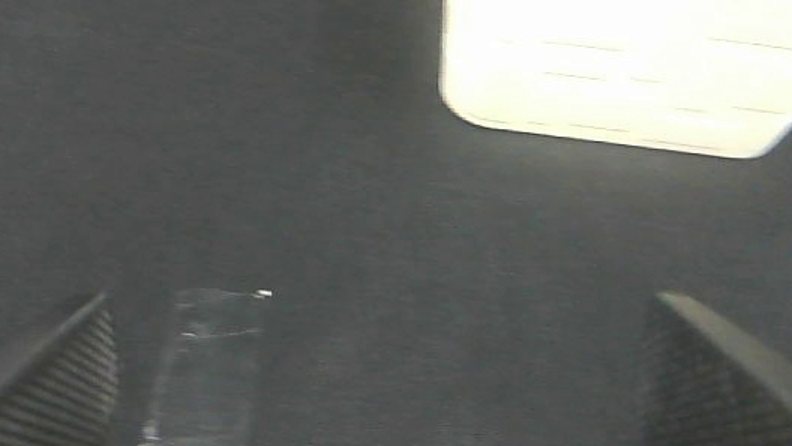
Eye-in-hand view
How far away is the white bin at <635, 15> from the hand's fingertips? 30.5 cm.
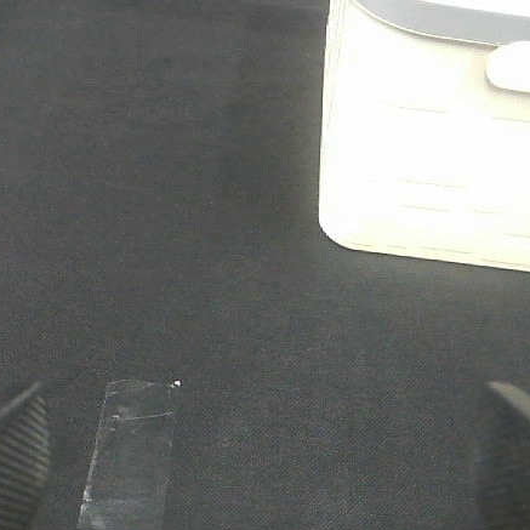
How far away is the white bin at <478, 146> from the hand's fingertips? 30.1 cm.
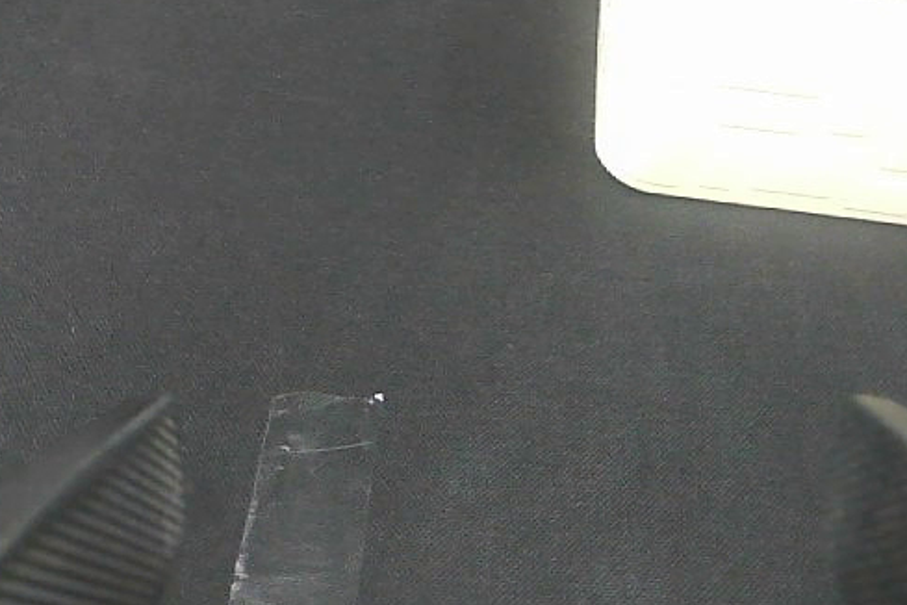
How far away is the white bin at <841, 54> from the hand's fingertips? 30.7 cm.
